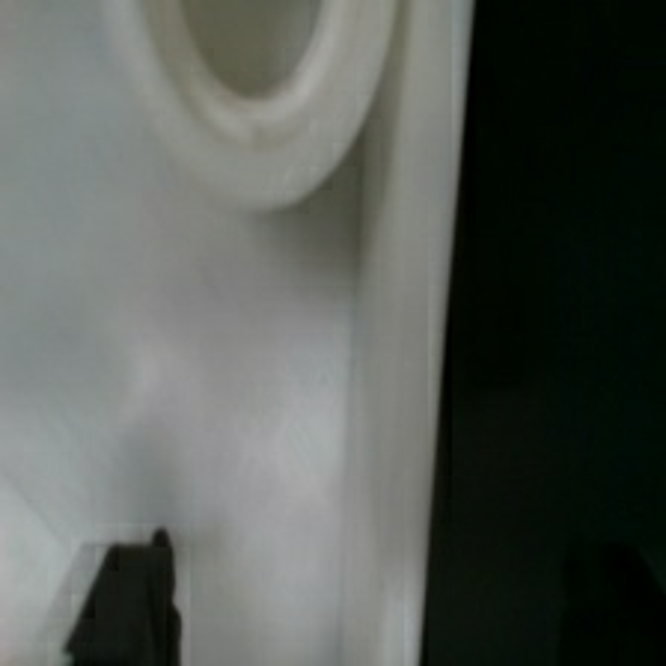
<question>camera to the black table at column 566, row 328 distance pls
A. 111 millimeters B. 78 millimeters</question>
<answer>A.</answer>
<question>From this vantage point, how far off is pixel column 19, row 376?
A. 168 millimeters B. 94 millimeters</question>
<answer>B.</answer>
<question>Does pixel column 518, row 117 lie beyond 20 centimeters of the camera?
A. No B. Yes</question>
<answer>A.</answer>
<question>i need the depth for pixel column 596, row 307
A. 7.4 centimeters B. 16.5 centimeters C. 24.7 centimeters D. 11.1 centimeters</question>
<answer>D.</answer>
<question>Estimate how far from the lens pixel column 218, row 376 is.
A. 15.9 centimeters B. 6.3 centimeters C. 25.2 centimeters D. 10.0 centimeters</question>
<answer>D.</answer>
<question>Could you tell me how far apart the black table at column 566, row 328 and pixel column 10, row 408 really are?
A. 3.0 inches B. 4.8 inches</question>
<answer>B.</answer>
